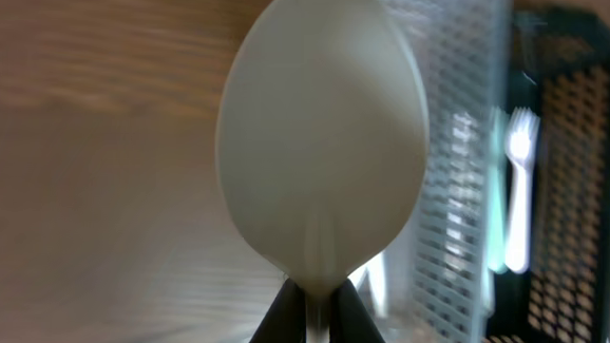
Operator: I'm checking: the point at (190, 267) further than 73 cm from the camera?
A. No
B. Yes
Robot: A
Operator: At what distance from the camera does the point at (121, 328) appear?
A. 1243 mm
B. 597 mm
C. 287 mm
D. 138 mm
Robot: C
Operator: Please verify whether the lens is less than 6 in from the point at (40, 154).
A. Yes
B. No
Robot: B
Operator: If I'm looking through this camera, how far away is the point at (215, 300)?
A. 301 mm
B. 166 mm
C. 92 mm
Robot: A
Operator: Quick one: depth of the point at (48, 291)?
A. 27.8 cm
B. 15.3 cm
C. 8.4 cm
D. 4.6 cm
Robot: A
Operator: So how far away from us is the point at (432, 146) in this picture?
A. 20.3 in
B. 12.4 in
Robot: B
